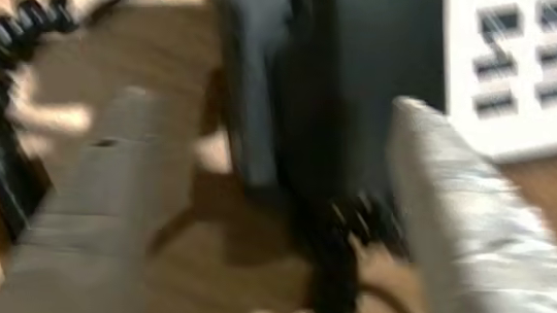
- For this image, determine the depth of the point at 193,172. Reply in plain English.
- 24.7 cm, roughly.
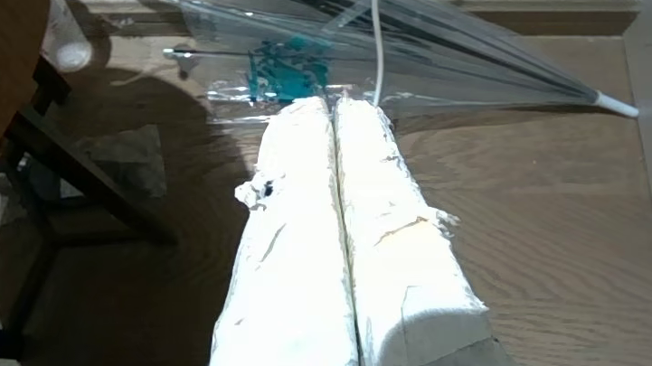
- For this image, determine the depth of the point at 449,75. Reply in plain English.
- 74.4 cm, roughly.
